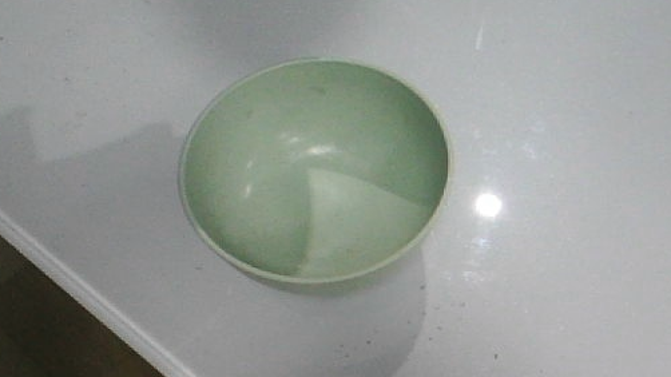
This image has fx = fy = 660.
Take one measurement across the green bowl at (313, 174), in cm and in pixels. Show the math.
Real size ≈ 12.8 cm
Edge pixels: (181, 171), (447, 171)
Size in the image = 447 − 181 = 266 px
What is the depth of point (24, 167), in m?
0.395
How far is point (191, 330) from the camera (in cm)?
34.8
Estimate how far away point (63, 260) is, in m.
0.368
